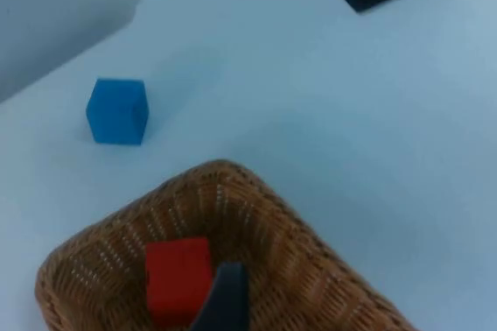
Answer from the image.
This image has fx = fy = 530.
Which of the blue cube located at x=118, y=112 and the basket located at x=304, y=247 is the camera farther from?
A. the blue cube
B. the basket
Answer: A. the blue cube
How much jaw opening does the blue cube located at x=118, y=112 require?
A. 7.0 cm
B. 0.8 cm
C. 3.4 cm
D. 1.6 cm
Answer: A. 7.0 cm
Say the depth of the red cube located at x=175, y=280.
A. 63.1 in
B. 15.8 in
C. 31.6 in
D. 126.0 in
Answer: B. 15.8 in
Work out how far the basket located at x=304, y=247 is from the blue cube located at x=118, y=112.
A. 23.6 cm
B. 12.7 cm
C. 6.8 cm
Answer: A. 23.6 cm
